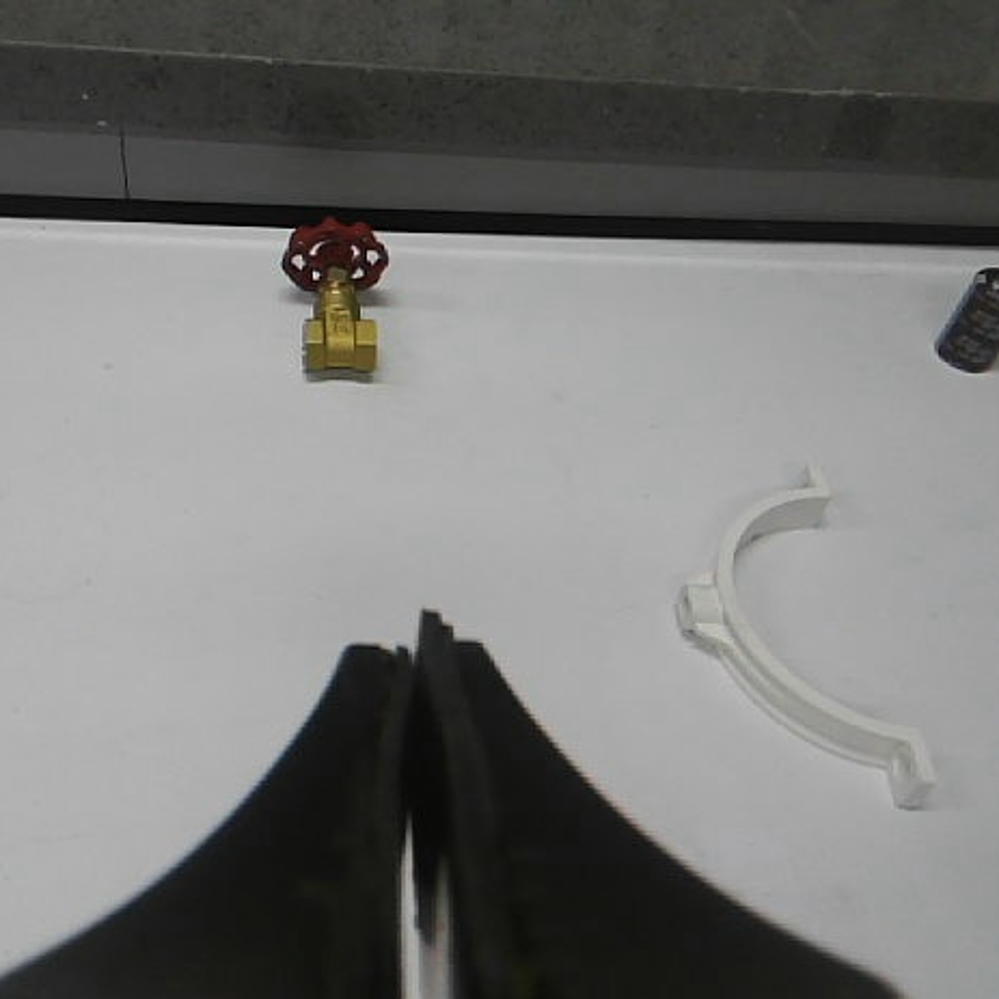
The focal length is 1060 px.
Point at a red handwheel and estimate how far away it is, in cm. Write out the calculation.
Pixel: (329, 247)
Endpoints: (283, 255), (384, 250)
Size in pixels = sqrt((384 - 283)**2 + (255 - 250)**2) = 101 px
Physical size ~ 5.0 cm
Depth = focal length * physical size / size in pixels = 1060 * 5.0 / 101 = 52.5 cm
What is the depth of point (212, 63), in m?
0.510
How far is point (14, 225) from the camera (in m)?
0.559
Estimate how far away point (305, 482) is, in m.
0.454
